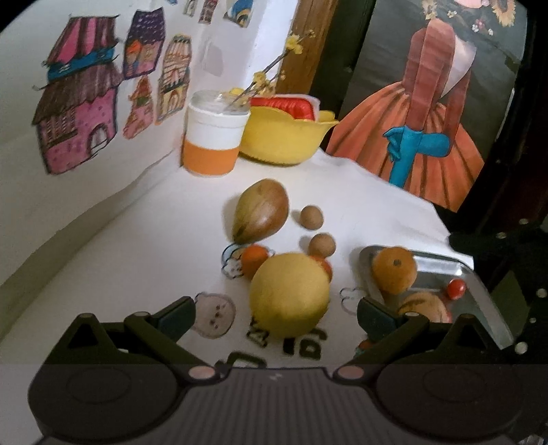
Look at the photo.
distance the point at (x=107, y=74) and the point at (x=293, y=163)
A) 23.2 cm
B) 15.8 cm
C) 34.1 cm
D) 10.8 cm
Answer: C) 34.1 cm
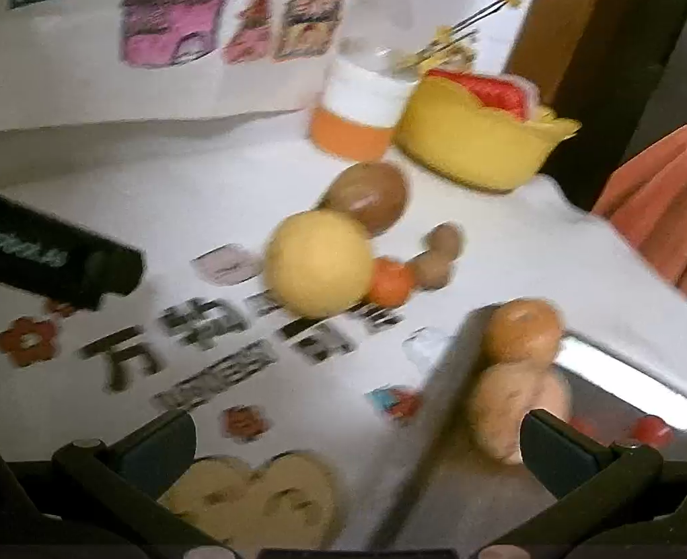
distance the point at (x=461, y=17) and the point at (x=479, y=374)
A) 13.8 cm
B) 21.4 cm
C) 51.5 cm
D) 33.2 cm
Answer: C) 51.5 cm
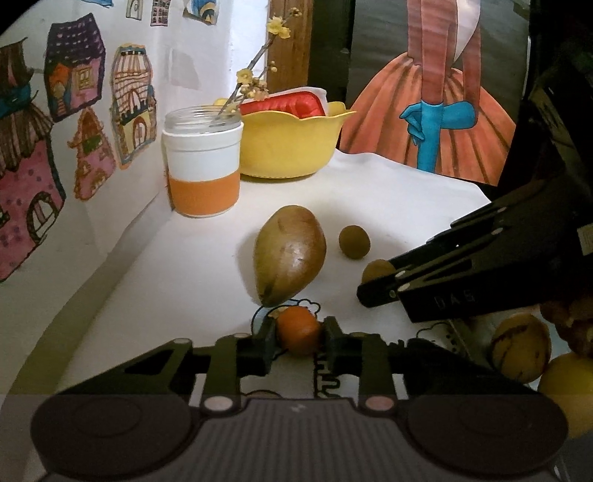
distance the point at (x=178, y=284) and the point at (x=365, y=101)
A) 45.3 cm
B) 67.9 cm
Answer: B) 67.9 cm
